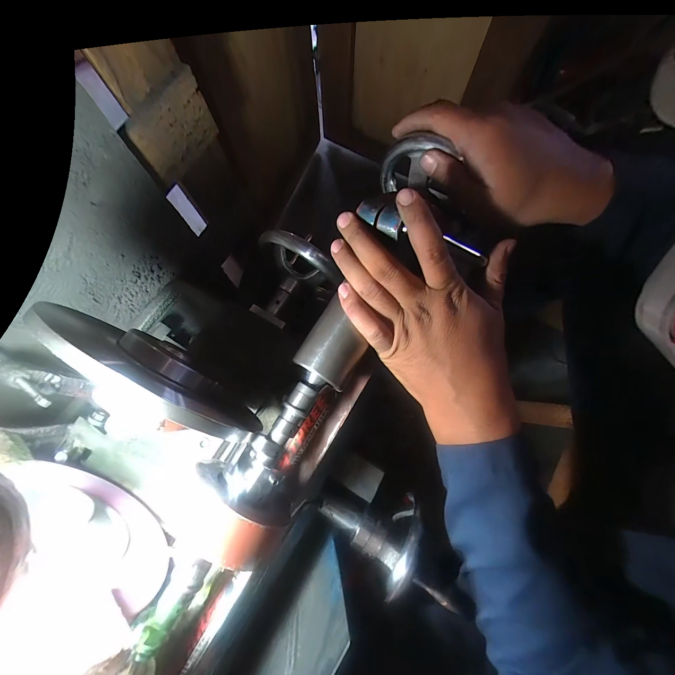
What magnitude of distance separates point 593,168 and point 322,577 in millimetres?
412

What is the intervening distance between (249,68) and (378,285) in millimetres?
853

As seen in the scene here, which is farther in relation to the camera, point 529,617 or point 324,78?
point 324,78

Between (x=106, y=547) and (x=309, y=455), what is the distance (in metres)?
0.165

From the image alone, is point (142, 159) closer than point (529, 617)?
No

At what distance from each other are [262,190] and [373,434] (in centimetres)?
117.2

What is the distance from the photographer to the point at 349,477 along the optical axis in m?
0.325

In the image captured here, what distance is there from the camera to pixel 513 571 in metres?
0.221

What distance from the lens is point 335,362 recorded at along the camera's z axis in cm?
23.5

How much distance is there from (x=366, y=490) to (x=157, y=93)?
54.5cm

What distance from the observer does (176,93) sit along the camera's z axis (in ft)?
1.352

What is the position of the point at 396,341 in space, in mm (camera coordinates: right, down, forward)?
(45, 3, 241)

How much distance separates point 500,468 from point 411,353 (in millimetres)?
100

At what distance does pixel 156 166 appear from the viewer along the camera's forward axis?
1.443 ft

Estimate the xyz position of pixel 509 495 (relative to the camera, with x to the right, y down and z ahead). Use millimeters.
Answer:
(119, 109, 216)

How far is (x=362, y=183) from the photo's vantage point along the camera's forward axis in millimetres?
1139

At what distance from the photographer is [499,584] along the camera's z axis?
0.228 meters

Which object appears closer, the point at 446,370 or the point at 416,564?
the point at 446,370

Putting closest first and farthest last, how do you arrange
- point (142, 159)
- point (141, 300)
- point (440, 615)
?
point (440, 615), point (142, 159), point (141, 300)

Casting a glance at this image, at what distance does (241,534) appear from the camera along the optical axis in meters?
0.192

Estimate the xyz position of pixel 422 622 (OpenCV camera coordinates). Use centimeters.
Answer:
(8.1, 27.0, 29.5)

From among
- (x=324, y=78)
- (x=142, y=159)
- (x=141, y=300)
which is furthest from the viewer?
(x=324, y=78)

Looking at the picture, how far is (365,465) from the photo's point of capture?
0.327 meters
